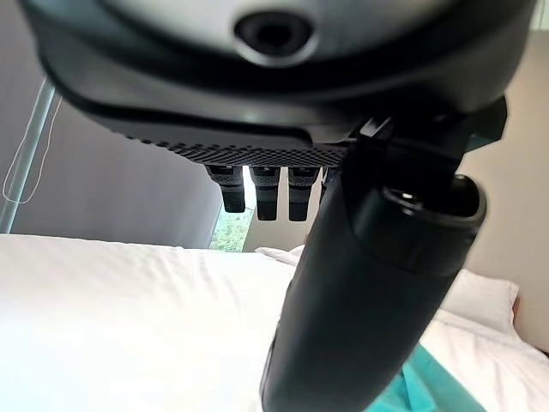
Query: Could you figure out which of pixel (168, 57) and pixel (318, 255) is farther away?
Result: pixel (318, 255)
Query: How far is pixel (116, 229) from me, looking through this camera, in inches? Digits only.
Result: 36.0
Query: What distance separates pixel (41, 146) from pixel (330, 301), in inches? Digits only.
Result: 38.2
